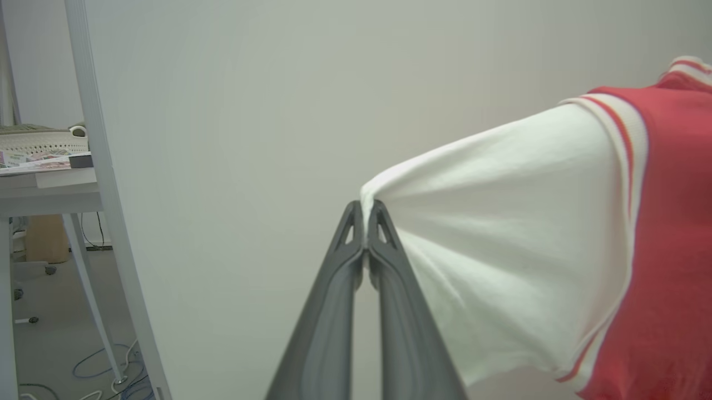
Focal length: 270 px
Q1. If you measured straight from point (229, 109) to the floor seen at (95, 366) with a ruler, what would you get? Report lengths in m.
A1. 1.40 m.

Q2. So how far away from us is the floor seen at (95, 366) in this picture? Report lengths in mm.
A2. 1022 mm.

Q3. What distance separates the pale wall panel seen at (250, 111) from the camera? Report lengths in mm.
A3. 316 mm.

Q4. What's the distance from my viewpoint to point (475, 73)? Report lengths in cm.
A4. 30 cm.

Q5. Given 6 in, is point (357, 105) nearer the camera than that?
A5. No.

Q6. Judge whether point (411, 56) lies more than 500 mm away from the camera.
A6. No.

